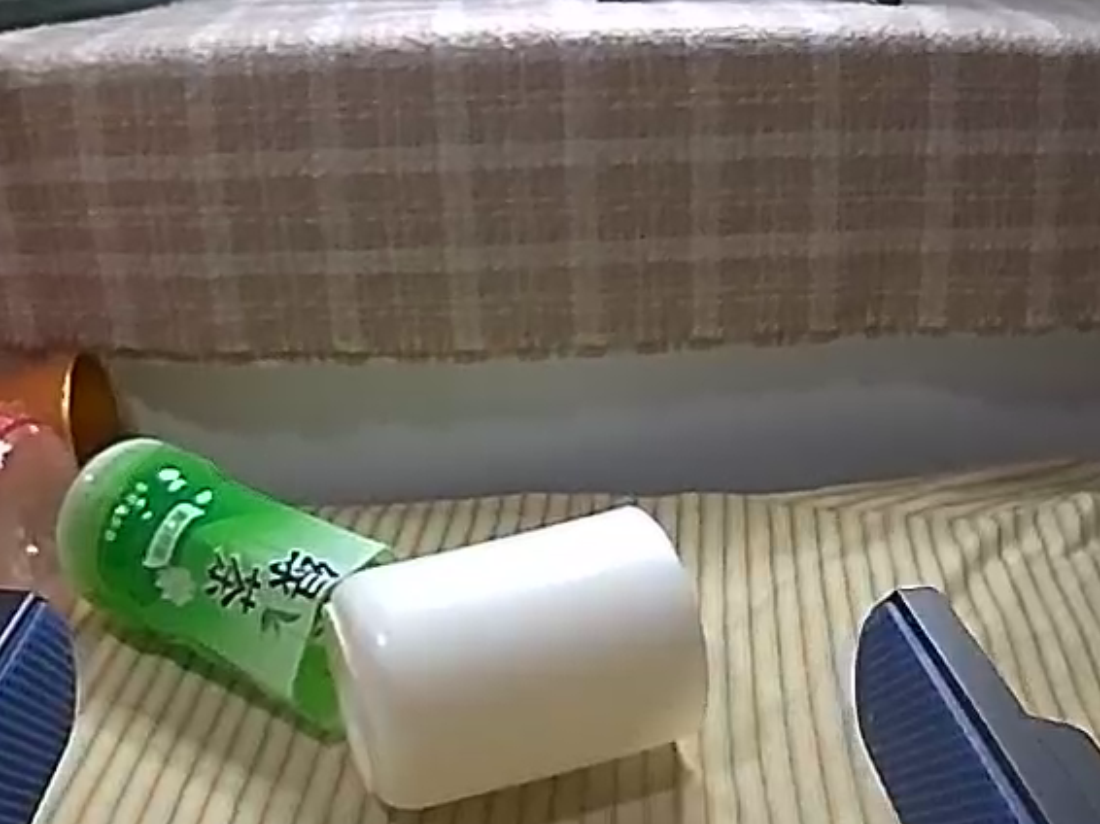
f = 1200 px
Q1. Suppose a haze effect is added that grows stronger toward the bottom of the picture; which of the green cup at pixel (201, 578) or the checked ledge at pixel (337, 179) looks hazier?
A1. The green cup

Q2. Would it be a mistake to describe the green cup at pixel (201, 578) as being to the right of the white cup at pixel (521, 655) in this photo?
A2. Yes

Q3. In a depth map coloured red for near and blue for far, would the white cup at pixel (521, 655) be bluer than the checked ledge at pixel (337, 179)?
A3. No

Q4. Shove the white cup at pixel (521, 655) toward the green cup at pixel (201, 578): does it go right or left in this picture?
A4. Left

